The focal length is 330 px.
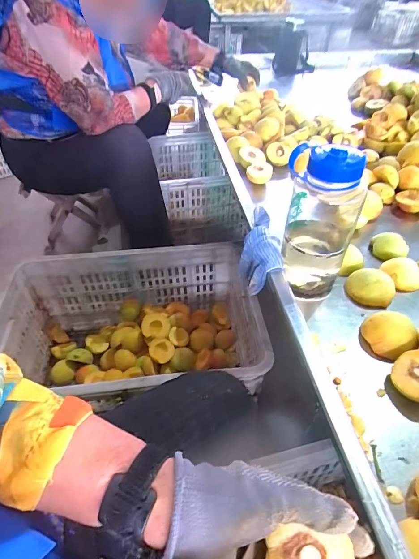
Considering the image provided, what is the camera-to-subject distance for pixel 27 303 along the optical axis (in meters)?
0.783

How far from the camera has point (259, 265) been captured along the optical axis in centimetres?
49.5

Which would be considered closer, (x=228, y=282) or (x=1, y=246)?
(x=228, y=282)

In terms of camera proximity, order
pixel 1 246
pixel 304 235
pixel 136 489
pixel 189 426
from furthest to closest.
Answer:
1. pixel 1 246
2. pixel 304 235
3. pixel 189 426
4. pixel 136 489

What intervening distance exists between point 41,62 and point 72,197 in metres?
0.469

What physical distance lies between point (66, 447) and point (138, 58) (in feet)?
3.678

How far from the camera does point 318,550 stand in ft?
0.762

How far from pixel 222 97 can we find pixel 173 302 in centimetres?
76.6

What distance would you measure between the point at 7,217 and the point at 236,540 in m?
1.511

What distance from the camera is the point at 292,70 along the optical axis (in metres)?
1.324

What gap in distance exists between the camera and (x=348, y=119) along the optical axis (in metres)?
1.071

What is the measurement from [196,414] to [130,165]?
0.755 m

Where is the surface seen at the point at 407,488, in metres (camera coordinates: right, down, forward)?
(0.195, 0.206, 0.329)

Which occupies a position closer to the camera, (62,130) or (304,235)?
(304,235)

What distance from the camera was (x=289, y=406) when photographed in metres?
0.790

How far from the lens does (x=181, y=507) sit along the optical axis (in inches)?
8.78

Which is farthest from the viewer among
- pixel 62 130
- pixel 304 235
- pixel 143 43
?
pixel 143 43

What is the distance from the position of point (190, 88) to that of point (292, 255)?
741 mm

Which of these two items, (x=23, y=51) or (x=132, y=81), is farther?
(x=132, y=81)

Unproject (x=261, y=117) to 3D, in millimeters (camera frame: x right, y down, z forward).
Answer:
(138, -433, 891)

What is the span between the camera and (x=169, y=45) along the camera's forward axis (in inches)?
39.80

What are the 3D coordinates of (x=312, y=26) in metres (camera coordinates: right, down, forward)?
(0.647, -1.592, 2.102)

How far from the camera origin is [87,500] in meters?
0.238
